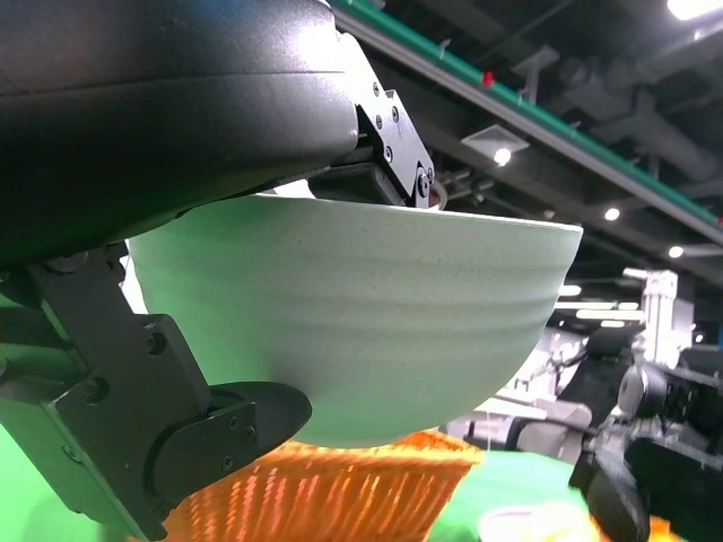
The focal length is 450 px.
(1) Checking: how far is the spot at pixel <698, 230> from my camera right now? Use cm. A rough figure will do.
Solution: 499 centimetres
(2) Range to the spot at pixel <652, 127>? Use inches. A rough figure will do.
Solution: 155 inches
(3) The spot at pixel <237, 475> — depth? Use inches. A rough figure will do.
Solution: 11 inches
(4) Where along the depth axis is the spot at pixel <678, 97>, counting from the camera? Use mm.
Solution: 3804 millimetres
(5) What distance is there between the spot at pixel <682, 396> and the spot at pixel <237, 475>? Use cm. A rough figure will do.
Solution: 26 centimetres
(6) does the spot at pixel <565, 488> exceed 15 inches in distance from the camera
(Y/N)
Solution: Y
